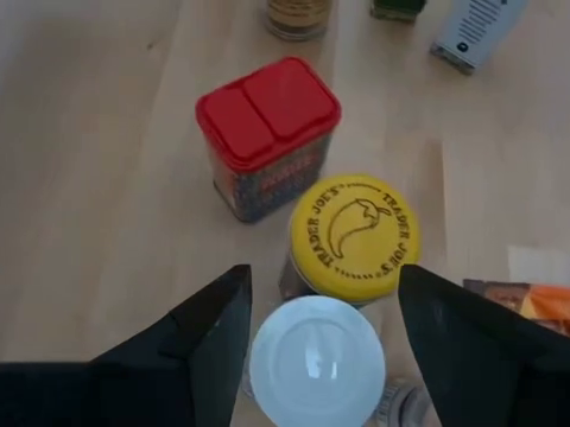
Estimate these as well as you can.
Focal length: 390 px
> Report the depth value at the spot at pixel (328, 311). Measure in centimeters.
~12.9 cm
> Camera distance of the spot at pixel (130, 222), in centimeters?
~24.9 cm
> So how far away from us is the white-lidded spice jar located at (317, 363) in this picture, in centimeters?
~12.3 cm
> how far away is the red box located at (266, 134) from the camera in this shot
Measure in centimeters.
~18.2 cm
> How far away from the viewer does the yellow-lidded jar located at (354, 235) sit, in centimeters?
~13.9 cm
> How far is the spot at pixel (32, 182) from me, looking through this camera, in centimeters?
~25.5 cm
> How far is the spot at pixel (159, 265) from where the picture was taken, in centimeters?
~23.9 cm
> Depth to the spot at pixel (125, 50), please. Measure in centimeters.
~30.0 cm
